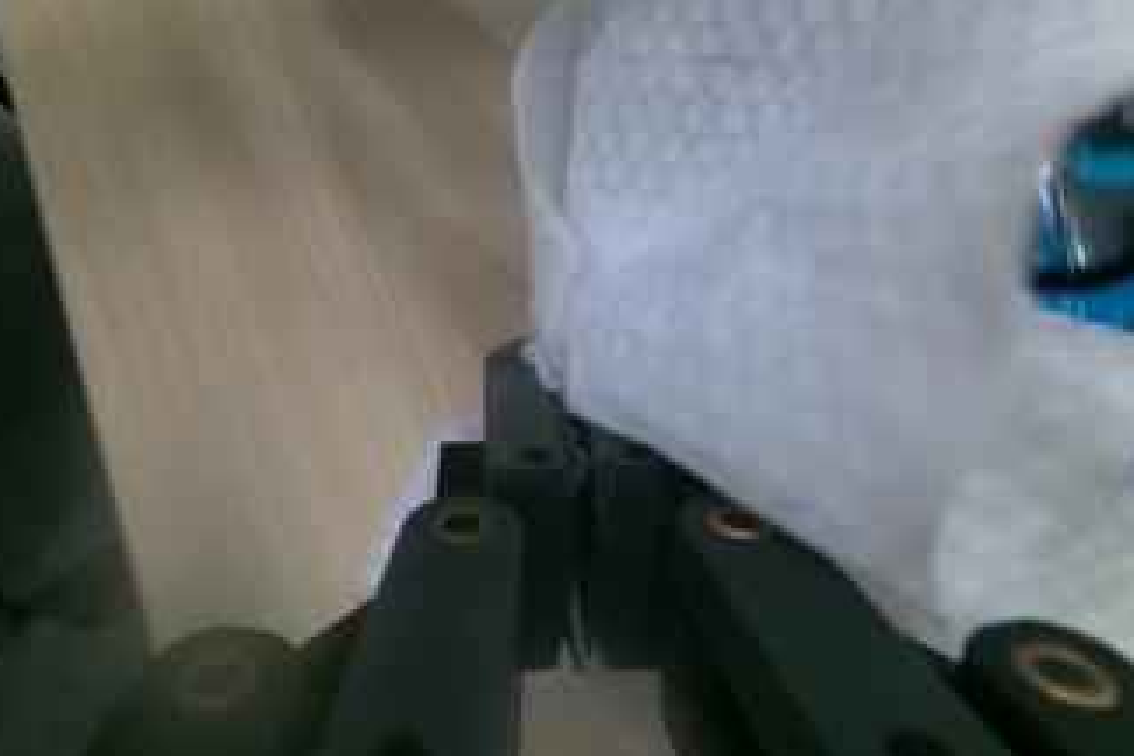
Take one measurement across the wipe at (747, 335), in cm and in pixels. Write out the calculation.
Actual span: about 6.9 cm
Edges: (537, 335), (1128, 335)
Span in the image = 1128 - 537 = 591 px
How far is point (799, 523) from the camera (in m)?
0.07
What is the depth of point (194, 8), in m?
0.20
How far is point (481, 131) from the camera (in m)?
0.15
